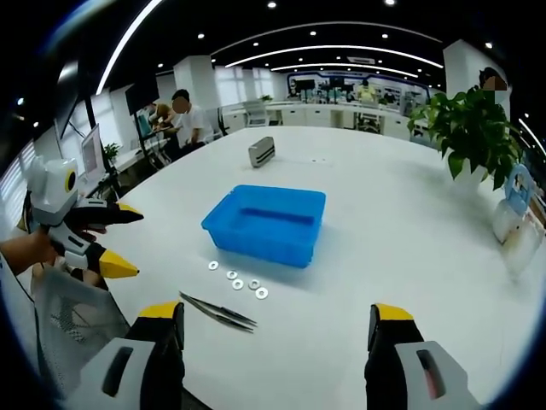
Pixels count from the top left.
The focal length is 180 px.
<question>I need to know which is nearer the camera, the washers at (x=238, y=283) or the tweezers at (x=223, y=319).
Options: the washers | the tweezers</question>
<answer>the tweezers</answer>
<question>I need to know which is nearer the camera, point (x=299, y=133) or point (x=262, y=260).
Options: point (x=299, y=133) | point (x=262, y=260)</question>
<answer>point (x=262, y=260)</answer>
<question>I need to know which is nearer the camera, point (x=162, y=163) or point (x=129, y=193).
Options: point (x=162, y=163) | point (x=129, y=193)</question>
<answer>point (x=129, y=193)</answer>
